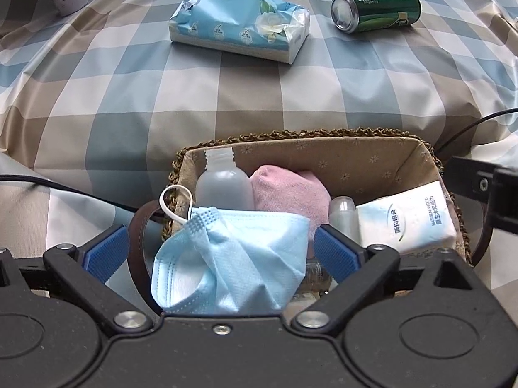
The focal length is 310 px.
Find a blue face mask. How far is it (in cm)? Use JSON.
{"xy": [230, 261], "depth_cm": 16.2}
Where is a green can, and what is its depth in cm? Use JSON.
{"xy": [355, 10], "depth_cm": 31.9}
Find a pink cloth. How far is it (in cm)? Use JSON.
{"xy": [278, 190], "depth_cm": 23.3}
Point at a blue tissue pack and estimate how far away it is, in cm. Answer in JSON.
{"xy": [228, 16], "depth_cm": 30.4}
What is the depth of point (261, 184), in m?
0.236
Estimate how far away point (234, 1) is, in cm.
30.7
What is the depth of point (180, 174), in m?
0.240
